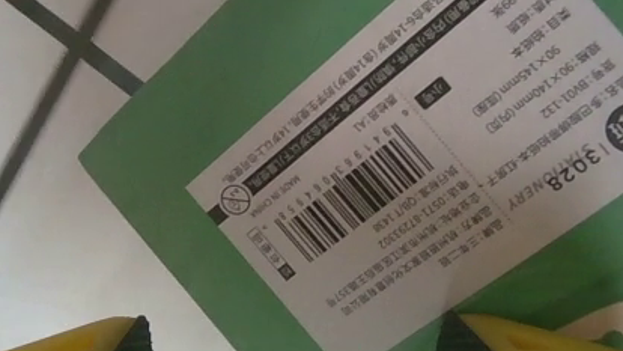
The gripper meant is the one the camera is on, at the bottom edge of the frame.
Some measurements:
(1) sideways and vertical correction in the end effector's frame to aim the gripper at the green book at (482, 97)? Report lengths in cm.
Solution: Right 2.6 cm, up 3.8 cm.
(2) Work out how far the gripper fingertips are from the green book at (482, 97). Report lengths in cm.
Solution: 4.7 cm.
